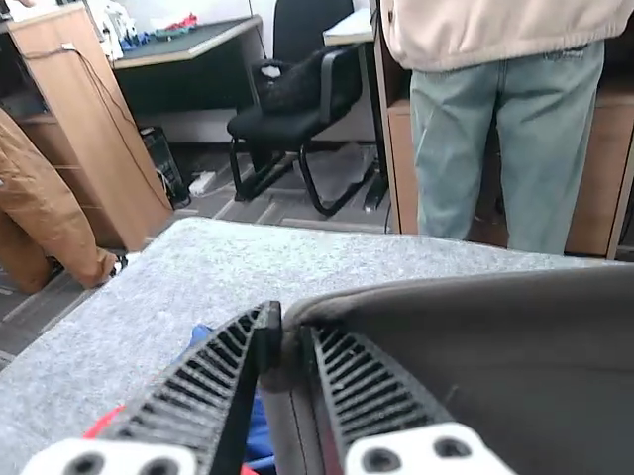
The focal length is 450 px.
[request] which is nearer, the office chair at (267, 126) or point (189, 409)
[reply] point (189, 409)
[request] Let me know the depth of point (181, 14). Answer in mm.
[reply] roughly 2128 mm
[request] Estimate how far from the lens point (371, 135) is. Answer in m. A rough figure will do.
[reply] roughly 2.11 m
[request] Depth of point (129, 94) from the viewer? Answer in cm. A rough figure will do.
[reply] roughly 220 cm
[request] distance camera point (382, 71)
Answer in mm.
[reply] roughly 1022 mm
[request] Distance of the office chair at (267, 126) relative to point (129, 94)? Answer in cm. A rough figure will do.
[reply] roughly 92 cm
